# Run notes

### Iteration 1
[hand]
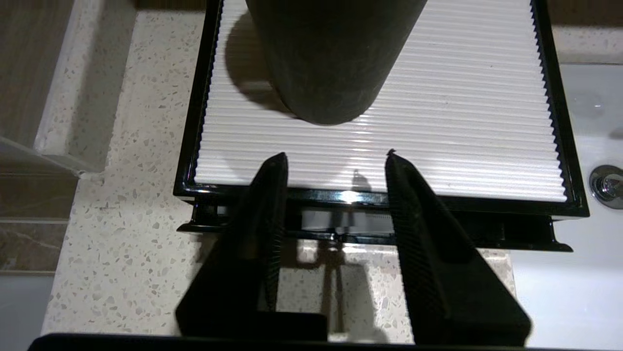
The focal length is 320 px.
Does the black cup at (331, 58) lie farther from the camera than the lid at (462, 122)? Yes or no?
No

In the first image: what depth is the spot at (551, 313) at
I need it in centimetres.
35.0

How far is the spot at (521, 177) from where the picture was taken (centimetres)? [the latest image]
16.1


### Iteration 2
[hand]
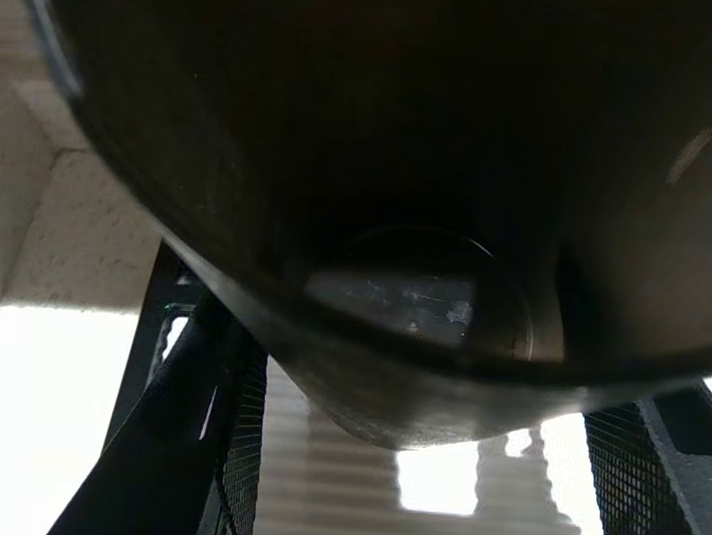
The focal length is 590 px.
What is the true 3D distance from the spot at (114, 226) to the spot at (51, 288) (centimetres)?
3.7

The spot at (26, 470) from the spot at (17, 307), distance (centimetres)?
6.7

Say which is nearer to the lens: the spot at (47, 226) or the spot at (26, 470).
spot at (26, 470)

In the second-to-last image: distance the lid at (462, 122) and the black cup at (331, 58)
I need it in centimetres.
9.5


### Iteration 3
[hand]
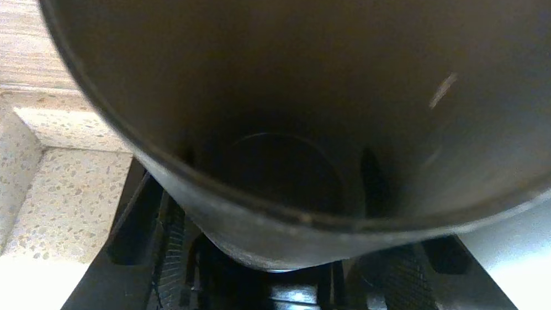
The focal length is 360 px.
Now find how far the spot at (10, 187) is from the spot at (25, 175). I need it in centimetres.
1.4

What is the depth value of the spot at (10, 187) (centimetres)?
20.6


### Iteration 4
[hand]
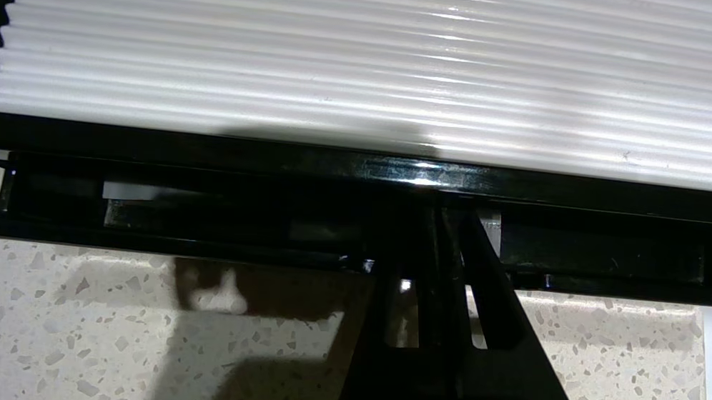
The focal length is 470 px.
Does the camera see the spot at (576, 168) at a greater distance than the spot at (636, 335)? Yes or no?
No

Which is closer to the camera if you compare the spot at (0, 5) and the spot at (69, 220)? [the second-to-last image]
spot at (0, 5)

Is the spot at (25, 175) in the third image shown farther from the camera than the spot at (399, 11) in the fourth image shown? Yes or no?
Yes

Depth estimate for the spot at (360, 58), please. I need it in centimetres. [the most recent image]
10.0

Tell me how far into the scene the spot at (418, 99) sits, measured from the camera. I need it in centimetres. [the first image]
17.4

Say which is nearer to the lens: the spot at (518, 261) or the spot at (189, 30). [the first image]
spot at (189, 30)

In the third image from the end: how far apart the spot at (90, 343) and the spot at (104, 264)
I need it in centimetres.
3.6

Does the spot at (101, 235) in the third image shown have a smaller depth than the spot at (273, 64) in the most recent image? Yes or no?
No

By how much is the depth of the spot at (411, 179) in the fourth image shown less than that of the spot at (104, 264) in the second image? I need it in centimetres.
15.2

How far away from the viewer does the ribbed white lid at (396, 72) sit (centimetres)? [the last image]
9.9

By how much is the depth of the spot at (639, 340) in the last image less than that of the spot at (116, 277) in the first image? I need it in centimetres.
6.0

